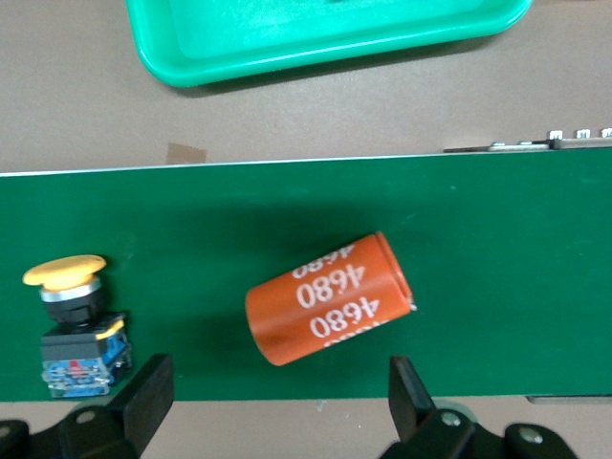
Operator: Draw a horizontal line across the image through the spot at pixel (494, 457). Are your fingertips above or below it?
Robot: Above
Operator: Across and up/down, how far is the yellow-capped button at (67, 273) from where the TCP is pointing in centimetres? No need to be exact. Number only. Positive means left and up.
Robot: (12, 3)
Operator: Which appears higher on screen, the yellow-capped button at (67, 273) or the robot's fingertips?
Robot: The yellow-capped button at (67, 273)
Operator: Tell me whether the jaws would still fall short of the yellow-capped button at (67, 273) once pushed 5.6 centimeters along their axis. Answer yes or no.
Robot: No
